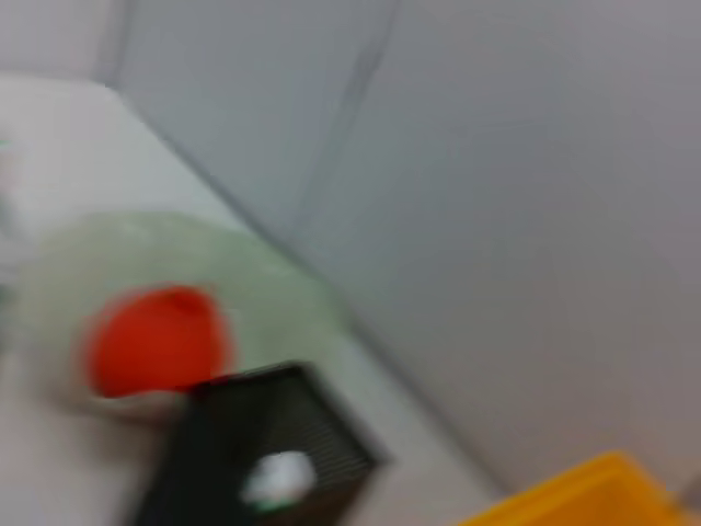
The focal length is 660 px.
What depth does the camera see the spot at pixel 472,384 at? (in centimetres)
50.8
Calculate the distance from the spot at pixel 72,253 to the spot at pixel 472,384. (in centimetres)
30.1
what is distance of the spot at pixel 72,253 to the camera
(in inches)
17.5
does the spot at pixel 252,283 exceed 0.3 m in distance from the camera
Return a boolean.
true
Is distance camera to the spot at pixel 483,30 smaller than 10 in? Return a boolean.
false
